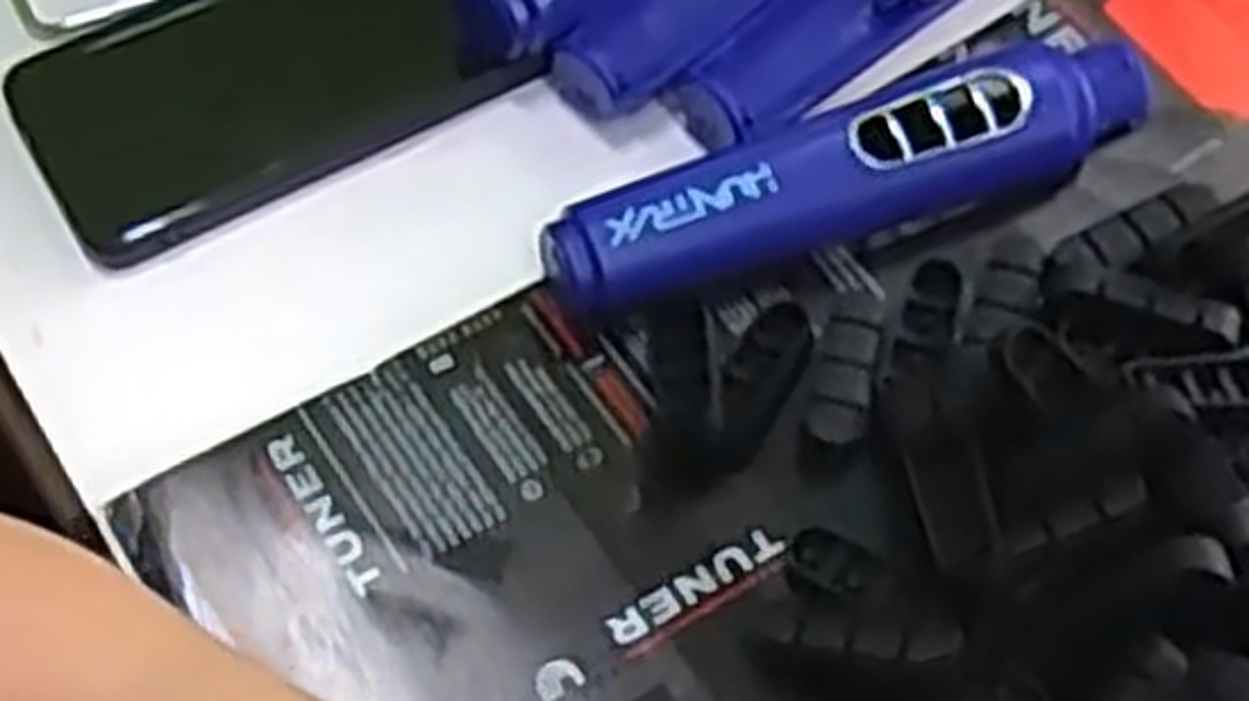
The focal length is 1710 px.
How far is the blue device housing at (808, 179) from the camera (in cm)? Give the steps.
Opposite edges: (541, 269), (1147, 78)
Actual span ≈ 17.1 cm
Apparent span = √((1147 - 541)² + (269 - 78)²) = 635 px
Distance from the camera = focal length · actual span / apparent span = 1710 · 17.1 / 635 = 46.0 cm
